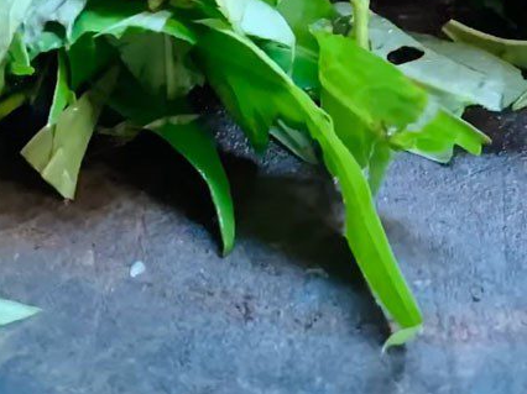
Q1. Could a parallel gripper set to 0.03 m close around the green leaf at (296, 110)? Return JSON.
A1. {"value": true}

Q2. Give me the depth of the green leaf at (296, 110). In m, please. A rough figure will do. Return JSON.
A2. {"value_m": 0.32}

